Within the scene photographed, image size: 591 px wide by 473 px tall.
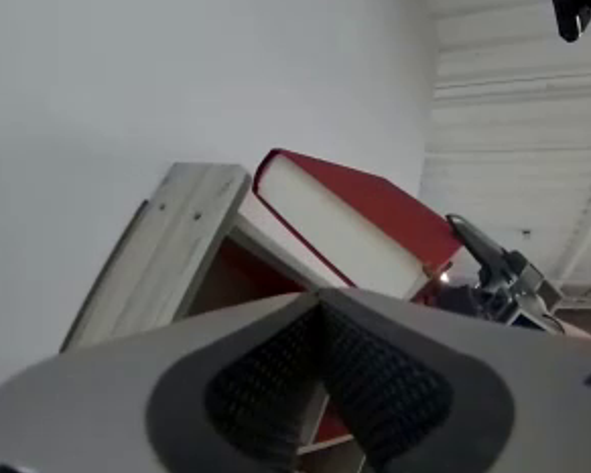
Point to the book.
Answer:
(350, 218)

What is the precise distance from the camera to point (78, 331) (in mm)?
269

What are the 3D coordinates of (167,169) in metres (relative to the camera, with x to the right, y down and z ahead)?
(-0.149, -0.072, 0.334)

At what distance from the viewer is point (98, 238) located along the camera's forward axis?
290 mm

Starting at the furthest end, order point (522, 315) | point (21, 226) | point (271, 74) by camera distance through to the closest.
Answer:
point (271, 74) → point (522, 315) → point (21, 226)

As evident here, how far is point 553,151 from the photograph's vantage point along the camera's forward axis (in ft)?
5.916

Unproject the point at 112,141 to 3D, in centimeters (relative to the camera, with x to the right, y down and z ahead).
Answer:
(-19.0, -8.9, 27.8)

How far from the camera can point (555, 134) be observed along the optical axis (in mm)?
1662

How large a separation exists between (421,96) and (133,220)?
126.4 cm

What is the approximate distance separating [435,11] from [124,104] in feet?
5.439

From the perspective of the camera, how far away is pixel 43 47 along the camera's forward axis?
0.195 meters

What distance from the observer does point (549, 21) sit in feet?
3.282

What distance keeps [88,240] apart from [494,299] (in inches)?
17.28

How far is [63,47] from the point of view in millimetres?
209

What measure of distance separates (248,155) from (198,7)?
221mm

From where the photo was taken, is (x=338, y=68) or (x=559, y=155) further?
(x=559, y=155)

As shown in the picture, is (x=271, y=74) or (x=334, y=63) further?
(x=334, y=63)

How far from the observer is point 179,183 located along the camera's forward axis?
0.304 meters
